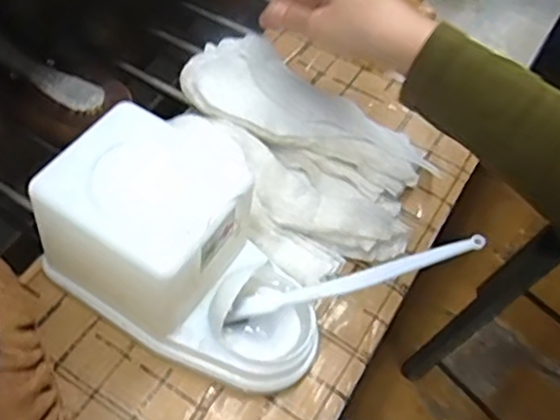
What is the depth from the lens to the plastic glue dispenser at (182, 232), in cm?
40.8
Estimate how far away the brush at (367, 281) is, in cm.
41.4
